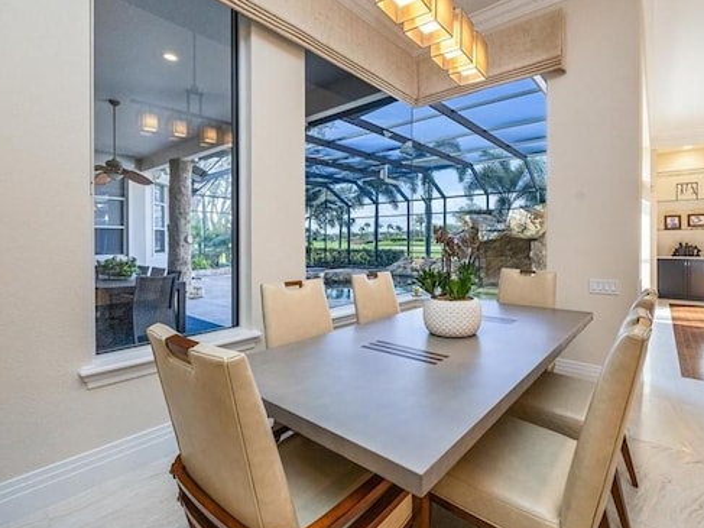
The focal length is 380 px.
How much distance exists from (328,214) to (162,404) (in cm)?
199

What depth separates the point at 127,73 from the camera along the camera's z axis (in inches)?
90.0

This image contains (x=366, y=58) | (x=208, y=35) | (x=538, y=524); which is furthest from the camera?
(x=366, y=58)

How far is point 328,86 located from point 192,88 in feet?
4.27

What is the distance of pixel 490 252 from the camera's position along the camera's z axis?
4364 millimetres

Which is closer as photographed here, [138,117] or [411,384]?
[411,384]

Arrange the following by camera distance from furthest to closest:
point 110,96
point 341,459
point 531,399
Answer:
point 110,96
point 531,399
point 341,459

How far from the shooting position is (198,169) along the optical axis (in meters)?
2.64

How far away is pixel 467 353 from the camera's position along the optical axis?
5.05 ft

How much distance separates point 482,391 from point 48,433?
1.99 meters

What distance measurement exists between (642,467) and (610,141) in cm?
230

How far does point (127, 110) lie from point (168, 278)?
1000 mm

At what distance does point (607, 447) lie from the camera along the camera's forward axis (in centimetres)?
89

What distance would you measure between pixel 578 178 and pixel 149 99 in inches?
124

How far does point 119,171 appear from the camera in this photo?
2.24 m

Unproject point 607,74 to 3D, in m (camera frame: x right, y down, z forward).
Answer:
(2.06, -1.52, 2.76)

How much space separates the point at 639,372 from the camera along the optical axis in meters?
0.88

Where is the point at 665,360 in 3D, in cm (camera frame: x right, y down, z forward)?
(313, 96, 347)

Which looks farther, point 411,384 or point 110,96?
point 110,96

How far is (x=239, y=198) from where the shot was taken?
273cm

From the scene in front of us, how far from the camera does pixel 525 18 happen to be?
10.2 feet

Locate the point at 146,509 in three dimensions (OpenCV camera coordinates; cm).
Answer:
(-91, 111, 187)

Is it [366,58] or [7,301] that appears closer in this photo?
[7,301]
